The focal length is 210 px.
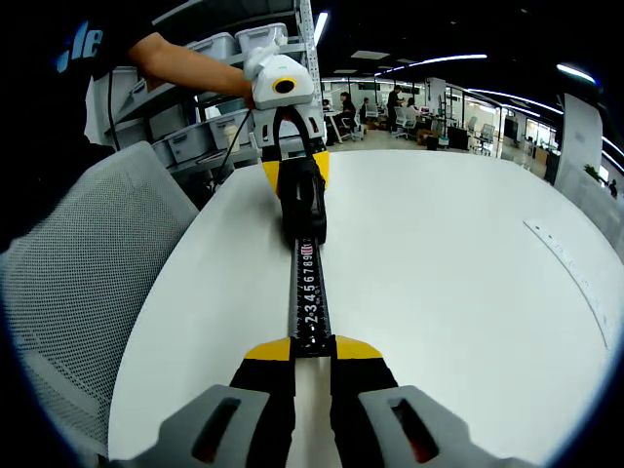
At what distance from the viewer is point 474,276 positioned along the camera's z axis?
0.16 meters

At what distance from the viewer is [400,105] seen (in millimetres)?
4121

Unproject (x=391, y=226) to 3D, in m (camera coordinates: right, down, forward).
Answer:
(0.094, -0.018, 0.244)

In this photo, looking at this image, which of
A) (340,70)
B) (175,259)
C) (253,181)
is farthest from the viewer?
(340,70)

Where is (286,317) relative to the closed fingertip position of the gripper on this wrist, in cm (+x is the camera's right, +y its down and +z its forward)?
(-2.8, 0.0, 3.2)

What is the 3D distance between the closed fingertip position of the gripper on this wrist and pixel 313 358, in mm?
21

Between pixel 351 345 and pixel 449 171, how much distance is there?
0.49 m

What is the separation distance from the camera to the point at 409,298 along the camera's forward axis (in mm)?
157

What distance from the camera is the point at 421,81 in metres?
4.13

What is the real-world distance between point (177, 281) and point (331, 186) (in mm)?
285

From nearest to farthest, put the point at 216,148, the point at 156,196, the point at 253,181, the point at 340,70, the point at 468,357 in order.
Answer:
the point at 468,357, the point at 156,196, the point at 253,181, the point at 216,148, the point at 340,70

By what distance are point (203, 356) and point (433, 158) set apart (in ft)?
2.17

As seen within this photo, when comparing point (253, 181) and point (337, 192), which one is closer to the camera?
point (337, 192)

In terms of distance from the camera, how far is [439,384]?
0.311ft

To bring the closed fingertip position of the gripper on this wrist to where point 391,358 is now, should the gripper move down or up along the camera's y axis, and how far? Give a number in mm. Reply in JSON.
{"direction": "down", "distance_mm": 19}

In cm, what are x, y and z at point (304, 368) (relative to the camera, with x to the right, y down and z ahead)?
(-0.8, 8.7, 12.2)

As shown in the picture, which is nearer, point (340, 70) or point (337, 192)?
point (337, 192)

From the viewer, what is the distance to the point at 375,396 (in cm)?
5.1

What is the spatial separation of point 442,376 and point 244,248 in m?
0.24

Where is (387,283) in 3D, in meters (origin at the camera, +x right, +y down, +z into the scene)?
(0.064, 0.038, 0.174)

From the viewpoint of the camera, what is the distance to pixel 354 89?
4755 millimetres

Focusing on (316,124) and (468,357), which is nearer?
(468,357)

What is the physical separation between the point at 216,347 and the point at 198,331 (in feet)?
0.09

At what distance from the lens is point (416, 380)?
0.334 ft

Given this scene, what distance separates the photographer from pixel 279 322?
0.15 metres

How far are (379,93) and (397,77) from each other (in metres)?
0.82

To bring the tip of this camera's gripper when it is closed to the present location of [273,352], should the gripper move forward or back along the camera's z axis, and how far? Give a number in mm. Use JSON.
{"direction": "back", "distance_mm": 40}
